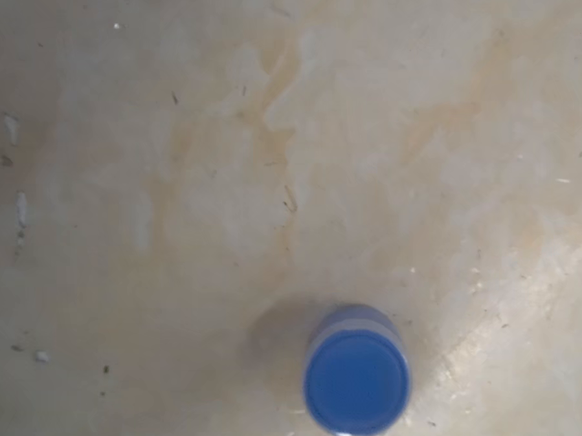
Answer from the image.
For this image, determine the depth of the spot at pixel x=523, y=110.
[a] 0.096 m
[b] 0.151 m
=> b
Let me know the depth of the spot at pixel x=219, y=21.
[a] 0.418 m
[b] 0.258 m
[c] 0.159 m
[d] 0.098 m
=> c
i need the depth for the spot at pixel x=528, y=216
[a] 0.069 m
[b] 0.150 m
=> b
